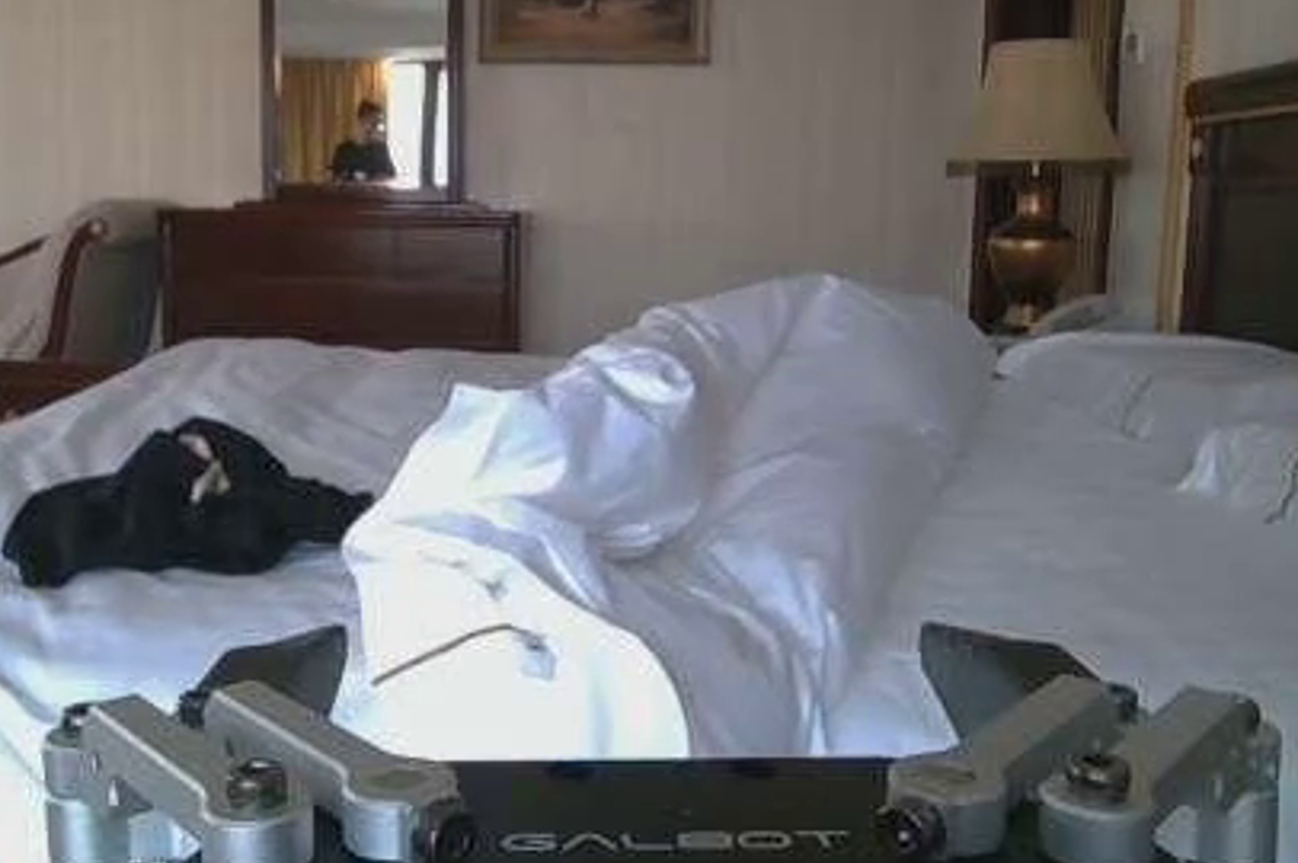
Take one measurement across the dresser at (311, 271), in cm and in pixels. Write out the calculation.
True size ~ 114.5 cm
Edge pixels: (163, 269), (518, 276)
Size in the image = sqrt((518 - 163)**2 + (276 - 269)**2) = 355 px
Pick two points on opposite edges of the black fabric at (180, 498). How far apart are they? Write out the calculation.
True size ~ 30.5 cm
Edge pixels: (24, 507), (340, 490)
Size in the image = sqrt((340 - 24)**2 + (507 - 490)**2) = 316 px
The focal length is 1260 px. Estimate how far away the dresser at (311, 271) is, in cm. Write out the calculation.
Depth = focal length * true size / size in the image = 1260 * 114.5 / 355 = 406.4 cm
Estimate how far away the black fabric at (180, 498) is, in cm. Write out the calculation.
Depth = focal length * true size / size in the image = 1260 * 30.5 / 316 = 121.6 cm
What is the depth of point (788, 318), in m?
1.388
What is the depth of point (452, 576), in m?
0.801
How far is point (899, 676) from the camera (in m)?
0.959
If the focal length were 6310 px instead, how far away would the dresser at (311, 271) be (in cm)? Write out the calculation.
Depth = focal length * true size / size in the image = 6310 * 114.5 / 355 = 2035.2 cm
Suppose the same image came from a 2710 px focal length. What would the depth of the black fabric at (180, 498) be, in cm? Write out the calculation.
Depth = focal length * true size / size in the image = 2710 * 30.5 / 316 = 261.6 cm
